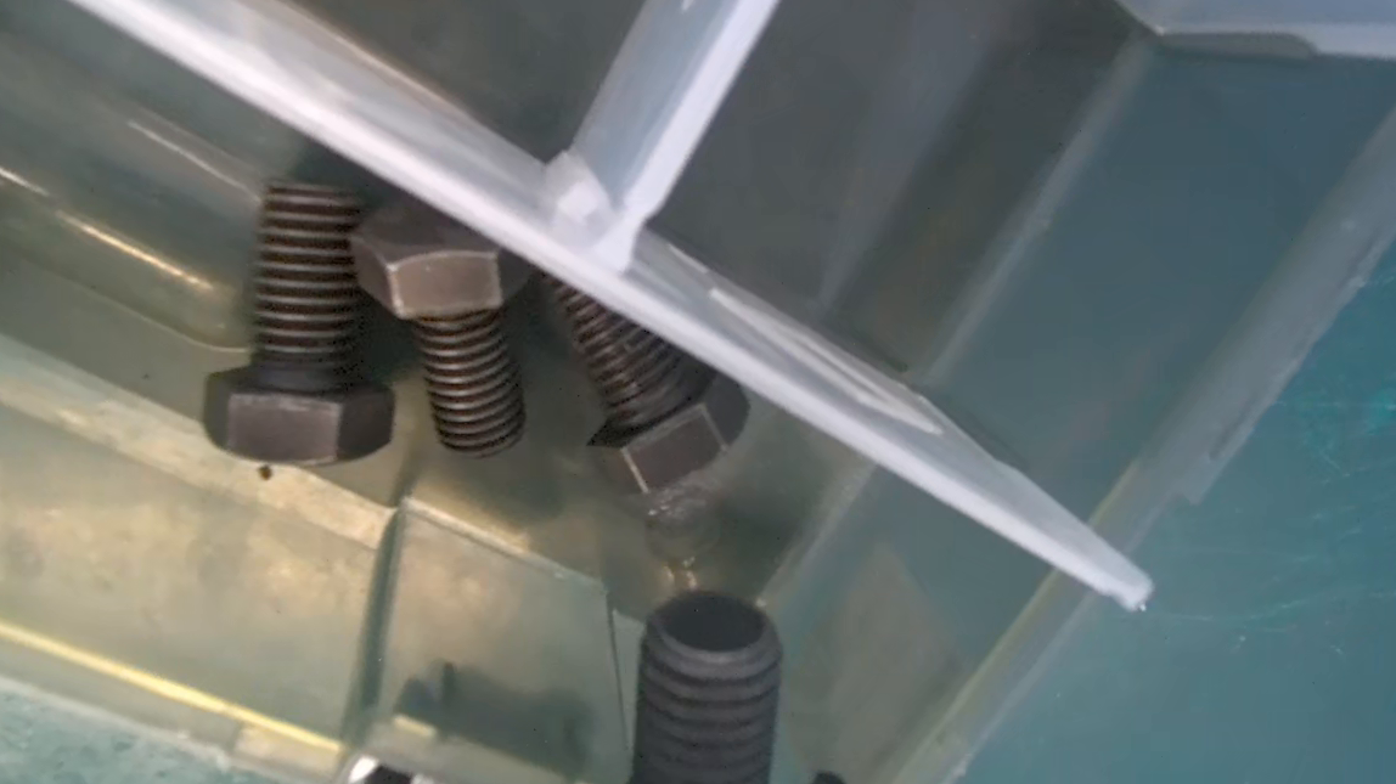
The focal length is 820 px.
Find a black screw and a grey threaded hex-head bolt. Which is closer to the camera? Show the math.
Black screw: pixel (713, 650), depth ≈ 7.4 cm
Grey threaded hex-head bolt: pixel (292, 407), depth ≈ 10.8 cm
Comparison: 7.4 < 10.8
Closer: black screw
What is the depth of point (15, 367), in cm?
11.5
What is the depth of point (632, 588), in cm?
14.7
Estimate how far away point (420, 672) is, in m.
0.109
